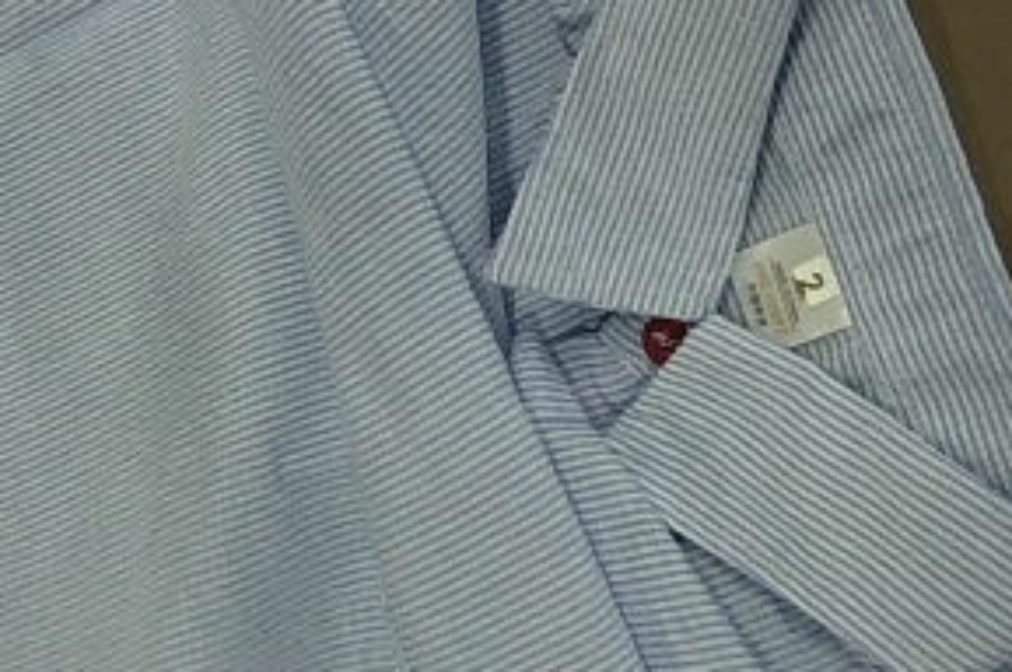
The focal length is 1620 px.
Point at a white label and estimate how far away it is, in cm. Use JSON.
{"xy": [786, 278], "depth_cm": 37.7}
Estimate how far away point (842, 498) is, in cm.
36.8
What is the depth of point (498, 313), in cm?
40.1
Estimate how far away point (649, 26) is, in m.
0.377
